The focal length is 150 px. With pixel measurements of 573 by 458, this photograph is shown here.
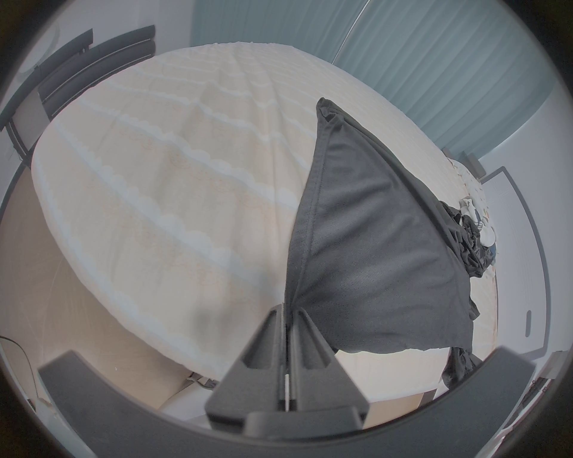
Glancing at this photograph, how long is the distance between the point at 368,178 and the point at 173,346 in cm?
28.5

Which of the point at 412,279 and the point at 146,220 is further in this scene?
the point at 412,279

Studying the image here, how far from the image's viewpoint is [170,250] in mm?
103

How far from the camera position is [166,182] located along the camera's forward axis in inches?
4.66

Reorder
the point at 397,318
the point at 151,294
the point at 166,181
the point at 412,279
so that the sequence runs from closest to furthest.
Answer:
the point at 151,294 < the point at 166,181 < the point at 397,318 < the point at 412,279

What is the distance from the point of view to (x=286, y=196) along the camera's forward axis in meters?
0.153

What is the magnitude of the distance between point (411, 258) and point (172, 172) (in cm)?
30.7

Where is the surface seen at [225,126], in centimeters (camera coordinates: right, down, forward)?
(-7.5, -12.8, 16.5)

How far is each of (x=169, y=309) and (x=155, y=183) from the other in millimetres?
111

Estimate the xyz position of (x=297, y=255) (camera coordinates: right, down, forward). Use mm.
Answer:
(10, 22, 126)

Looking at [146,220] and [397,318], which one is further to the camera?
[397,318]

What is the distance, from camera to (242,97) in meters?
0.198

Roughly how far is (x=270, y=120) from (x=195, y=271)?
0.211 metres

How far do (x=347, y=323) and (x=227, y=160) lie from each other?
7.84 inches

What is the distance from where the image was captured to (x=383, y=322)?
0.135 meters

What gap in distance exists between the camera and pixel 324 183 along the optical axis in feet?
0.557

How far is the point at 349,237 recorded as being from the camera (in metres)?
0.152

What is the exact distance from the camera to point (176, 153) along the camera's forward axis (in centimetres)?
13.1

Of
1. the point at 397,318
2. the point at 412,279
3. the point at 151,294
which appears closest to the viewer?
the point at 151,294

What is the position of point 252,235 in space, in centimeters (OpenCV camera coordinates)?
(-2.8, 0.6, 12.9)

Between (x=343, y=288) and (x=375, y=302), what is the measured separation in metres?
0.048

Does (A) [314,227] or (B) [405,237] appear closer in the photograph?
(A) [314,227]

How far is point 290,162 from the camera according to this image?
17.2 cm
